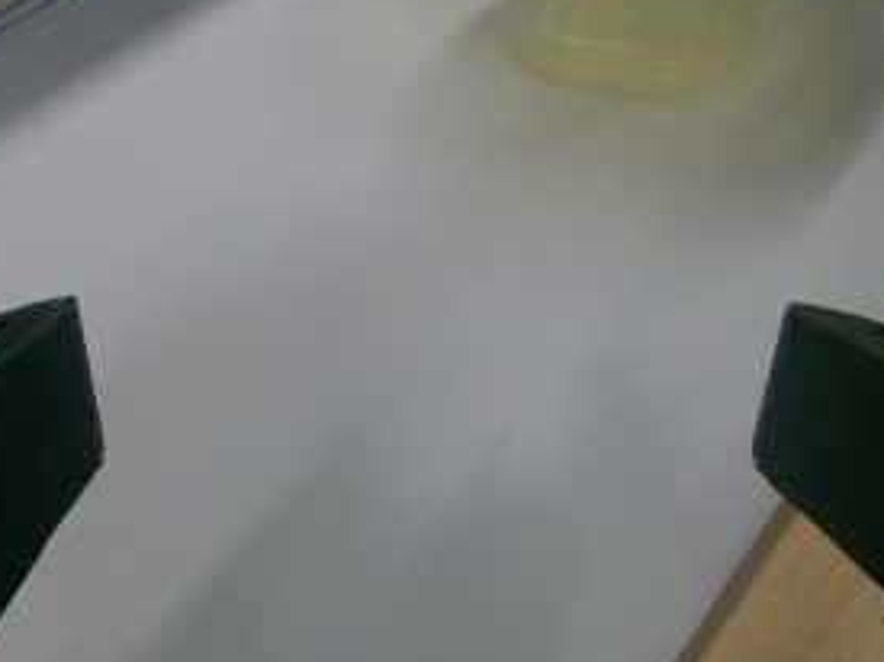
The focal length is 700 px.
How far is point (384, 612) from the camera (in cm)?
12.0
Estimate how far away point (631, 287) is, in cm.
15.3
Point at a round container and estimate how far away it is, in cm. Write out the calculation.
Location: (638, 24)
Edges: (509, 30), (757, 30)
Apparent size = 757 - 509 = 248 px
Physical size ~ 6.9 cm
Distance = focal length * physical size / apparent size = 700 * 6.9 / 248 = 19.5 cm
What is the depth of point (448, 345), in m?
0.149
